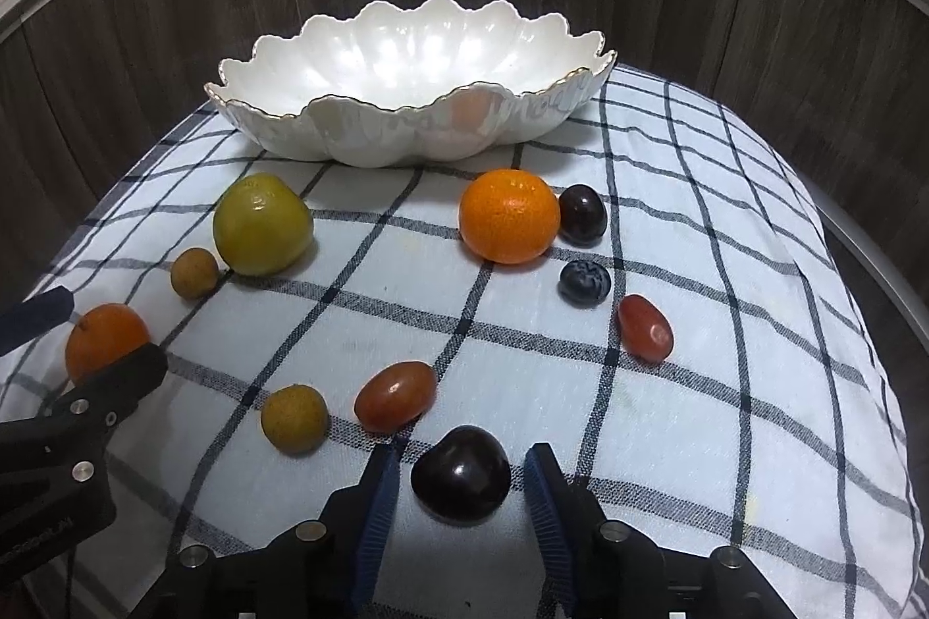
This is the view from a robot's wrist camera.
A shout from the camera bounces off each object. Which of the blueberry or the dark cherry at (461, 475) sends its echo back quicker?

The dark cherry

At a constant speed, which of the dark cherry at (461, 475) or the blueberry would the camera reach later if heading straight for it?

The blueberry

